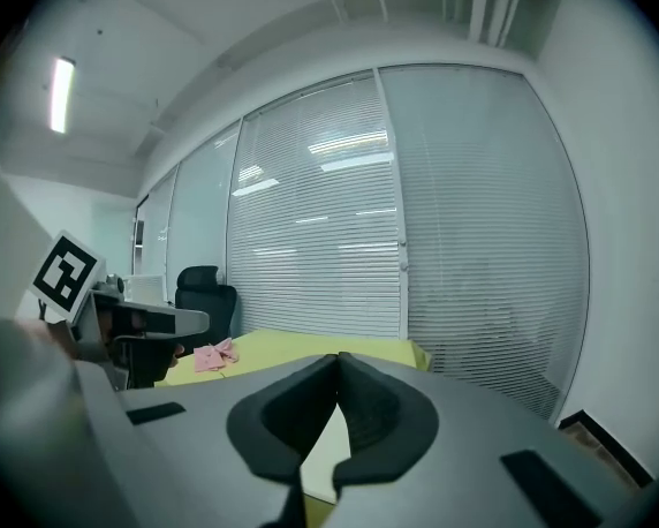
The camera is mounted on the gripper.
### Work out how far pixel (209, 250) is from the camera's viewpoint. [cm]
112.6 cm.

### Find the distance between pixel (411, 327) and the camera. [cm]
66.6 cm.

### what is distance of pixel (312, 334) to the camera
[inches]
31.2 in.

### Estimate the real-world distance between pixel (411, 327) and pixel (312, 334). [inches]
17.9 in.

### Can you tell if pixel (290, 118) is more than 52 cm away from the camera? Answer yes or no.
Yes.

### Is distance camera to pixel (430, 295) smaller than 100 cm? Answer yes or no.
Yes.

